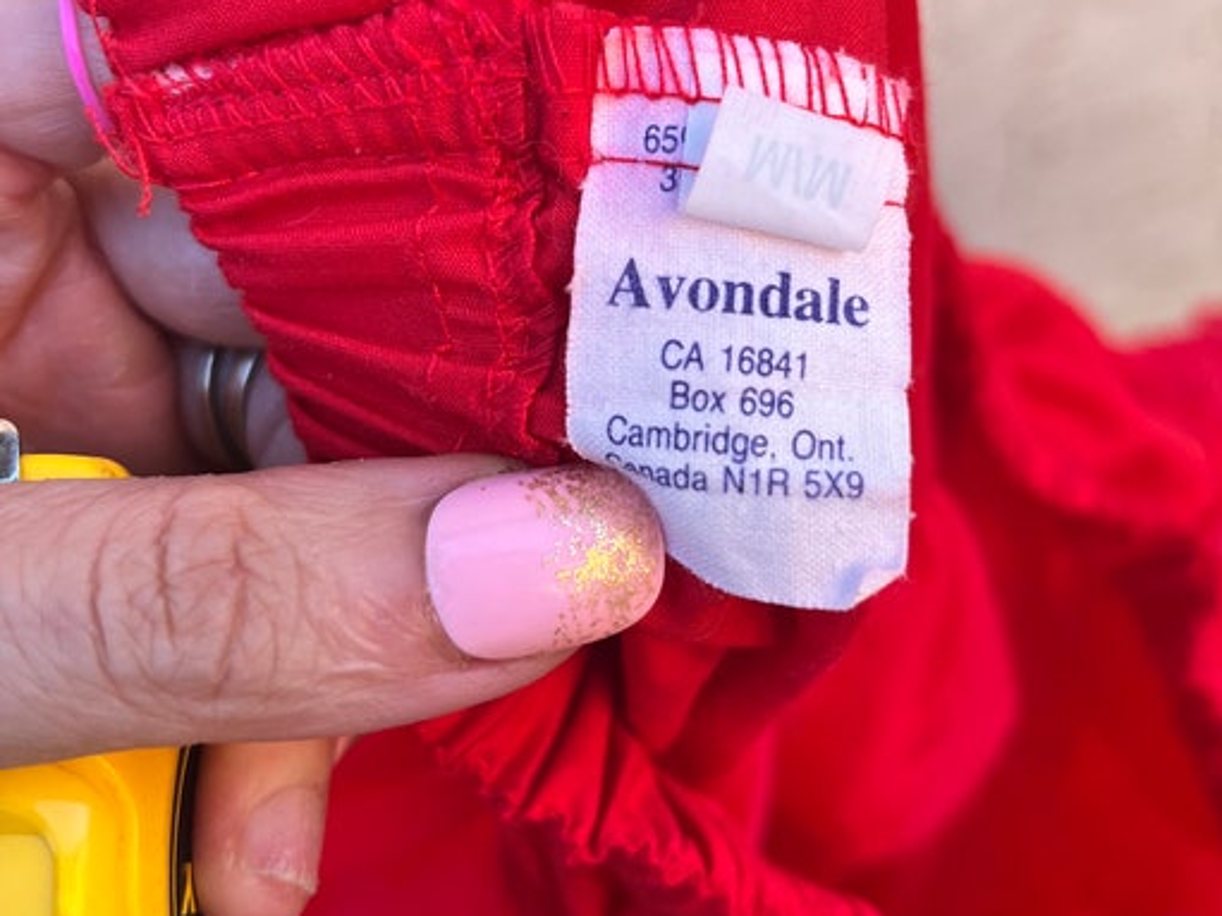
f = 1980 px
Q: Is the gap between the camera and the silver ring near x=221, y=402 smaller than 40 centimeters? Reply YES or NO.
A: YES
